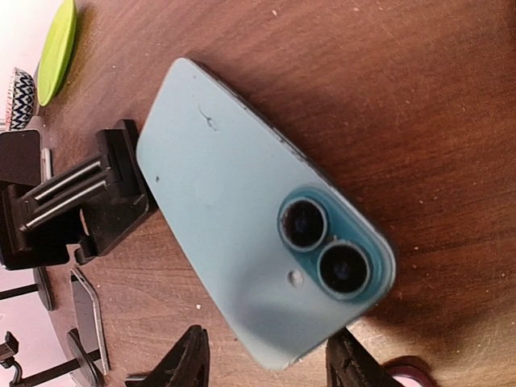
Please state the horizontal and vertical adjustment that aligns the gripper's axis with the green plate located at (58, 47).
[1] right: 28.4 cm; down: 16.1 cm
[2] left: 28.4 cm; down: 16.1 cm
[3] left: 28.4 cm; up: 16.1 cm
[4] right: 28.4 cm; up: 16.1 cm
[3]
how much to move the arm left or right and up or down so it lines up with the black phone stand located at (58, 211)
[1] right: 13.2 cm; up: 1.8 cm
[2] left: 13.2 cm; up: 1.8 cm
[2]
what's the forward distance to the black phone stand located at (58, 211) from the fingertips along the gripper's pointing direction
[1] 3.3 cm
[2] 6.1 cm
[2]
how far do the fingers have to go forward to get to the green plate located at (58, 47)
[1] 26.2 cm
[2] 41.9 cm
[1]
